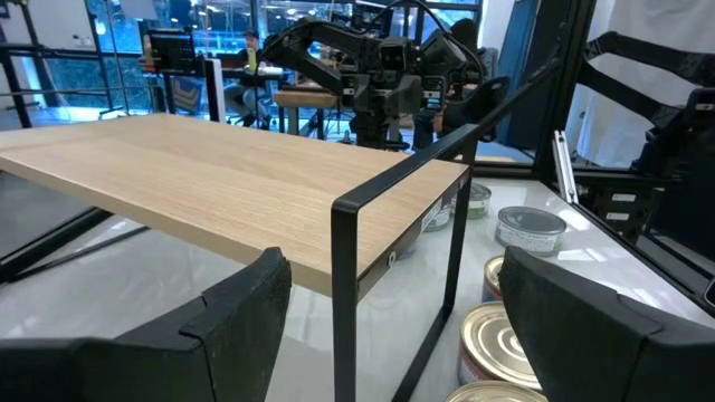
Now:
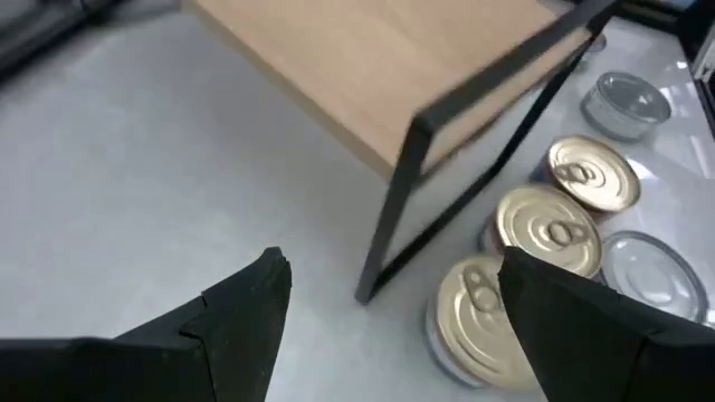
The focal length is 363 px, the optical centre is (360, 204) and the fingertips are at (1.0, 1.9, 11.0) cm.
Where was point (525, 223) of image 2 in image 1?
[495, 339]
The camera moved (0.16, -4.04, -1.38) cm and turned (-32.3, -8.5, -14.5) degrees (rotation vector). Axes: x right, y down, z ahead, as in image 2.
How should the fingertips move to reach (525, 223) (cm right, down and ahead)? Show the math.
Same point in image 1: (495, 339)
Lens distortion: small
Without the rotation = (495, 339) rotated by (32.3, 8.5, 14.5) degrees = (536, 167)
Parallax in y = 167 - 223 = -56 px
Pixels from centre = 167 - 204 = -37 px
Depth = (focal length * move down - pixels from centre * move ahead) / parallax = (363 * (-4.04) - (-37) * (-1.38)) / (-56) = (-1466.52 - 51.06) / (-56) = -1517.58 / (-56) = 27.1 cm
Right of the camera = (x - centre x) * depth / focal length = (525 - 360) * 27.1 / 363 = 12.3 cm
Down from the camera = (y - centre y) * depth / focal length = (223 - 204) * 27.1 / 363 = 1.4 cm
Offset = (right, down, depth) - fingertips = (12.3, 1.4, 27.1) - (1.0, 1.9, 11.0) = (11.3, -0.5, 16.1) cm
Between the fingers? no
